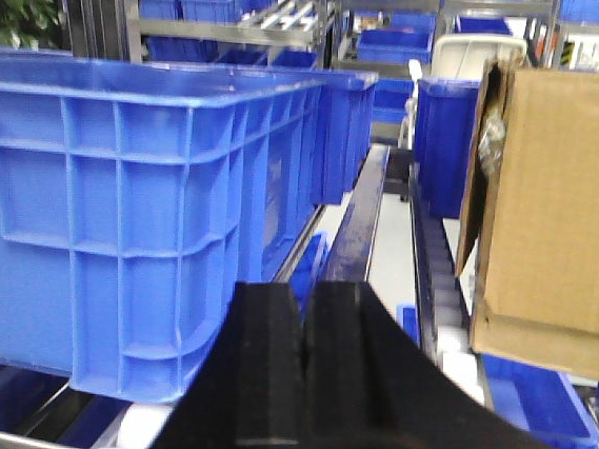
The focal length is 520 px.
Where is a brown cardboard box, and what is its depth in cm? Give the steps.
Position in the image: (555, 207)
Edges: (546, 69), (546, 367)
Apparent size = 367 - 69 = 298 px
Real size: about 19.3 cm
Distance from the camera = focal length * real size / apparent size = 520 * 19.3 / 298 = 33.7 cm
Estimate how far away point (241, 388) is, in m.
0.079
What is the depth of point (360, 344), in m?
0.093
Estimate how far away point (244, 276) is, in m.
0.379
